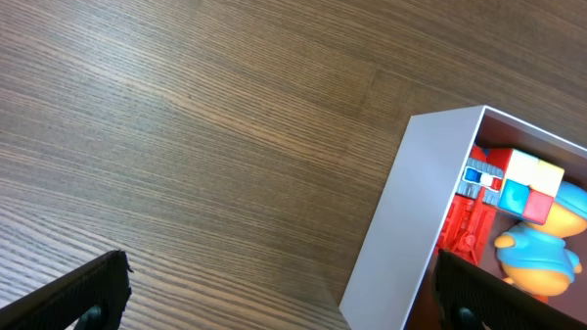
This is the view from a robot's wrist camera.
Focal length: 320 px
> fingers to the blue hat at column 573, row 198 how far
(in centimeters) No need to be exact. Number only.
30
> fingers to the multi-coloured cube at column 532, row 177 how far
(in centimeters) No need to be exact. Number only.
25
